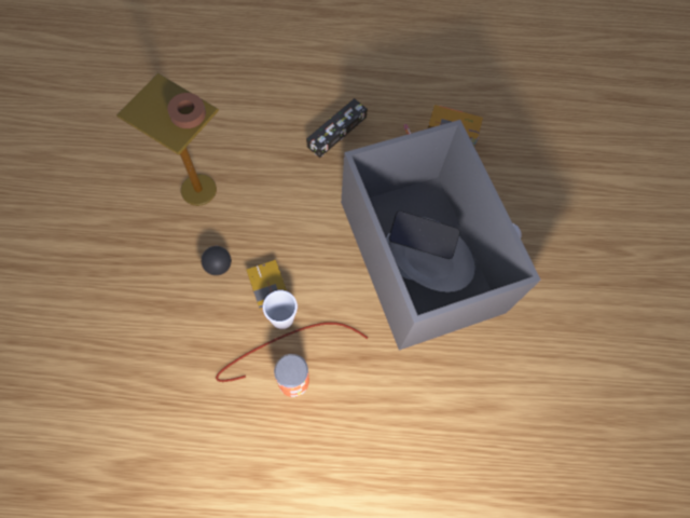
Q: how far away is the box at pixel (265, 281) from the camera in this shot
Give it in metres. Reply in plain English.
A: Maybe 1.27 m.
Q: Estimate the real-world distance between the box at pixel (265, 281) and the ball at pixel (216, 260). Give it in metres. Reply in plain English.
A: About 0.12 m.
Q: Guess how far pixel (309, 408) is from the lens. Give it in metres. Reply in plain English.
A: Around 1.20 m.
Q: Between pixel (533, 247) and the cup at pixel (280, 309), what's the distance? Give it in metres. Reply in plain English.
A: 0.61 m or so.
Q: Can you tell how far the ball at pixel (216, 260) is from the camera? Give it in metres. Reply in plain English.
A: It's roughly 1.25 m from the lens.
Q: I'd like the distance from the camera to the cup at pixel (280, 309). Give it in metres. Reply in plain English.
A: Somewhere near 1.28 m.
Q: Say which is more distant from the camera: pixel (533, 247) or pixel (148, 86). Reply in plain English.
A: Pixel (533, 247) is deeper.
